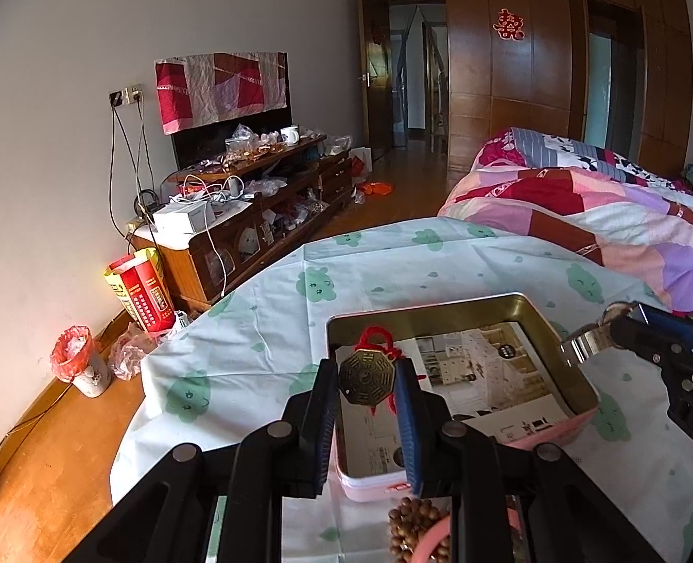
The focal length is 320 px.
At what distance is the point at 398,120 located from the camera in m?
3.899

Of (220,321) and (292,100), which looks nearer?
(220,321)

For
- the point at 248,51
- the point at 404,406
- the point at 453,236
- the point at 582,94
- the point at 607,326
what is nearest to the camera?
the point at 404,406

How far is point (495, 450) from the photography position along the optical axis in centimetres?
6.2

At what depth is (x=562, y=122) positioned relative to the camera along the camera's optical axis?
2.145 meters

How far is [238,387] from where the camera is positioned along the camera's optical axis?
0.847ft

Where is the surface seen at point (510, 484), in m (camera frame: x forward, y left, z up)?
(0.057, -0.039, -0.049)

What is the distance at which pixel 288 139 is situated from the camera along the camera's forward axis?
4.895ft

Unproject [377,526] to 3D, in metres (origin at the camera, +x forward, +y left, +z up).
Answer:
(0.162, -0.018, -0.160)

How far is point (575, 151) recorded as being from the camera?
1.177 meters

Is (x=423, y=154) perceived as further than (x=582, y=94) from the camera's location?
Yes

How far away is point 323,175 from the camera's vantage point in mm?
1834

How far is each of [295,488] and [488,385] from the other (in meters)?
0.234

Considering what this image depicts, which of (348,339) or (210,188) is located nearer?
(348,339)

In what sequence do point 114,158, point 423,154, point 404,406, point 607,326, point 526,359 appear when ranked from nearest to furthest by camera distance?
point 404,406, point 607,326, point 526,359, point 114,158, point 423,154

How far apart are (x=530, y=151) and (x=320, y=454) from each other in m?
1.440

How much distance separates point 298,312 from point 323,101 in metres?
2.452

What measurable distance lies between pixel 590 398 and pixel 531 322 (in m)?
0.105

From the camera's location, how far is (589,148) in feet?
4.128

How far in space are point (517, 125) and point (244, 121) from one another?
94.09 inches

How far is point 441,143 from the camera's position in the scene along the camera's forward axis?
3800 millimetres

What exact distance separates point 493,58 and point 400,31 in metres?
1.976

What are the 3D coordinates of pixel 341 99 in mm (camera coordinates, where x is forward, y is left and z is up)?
(2524, 67, 1638)
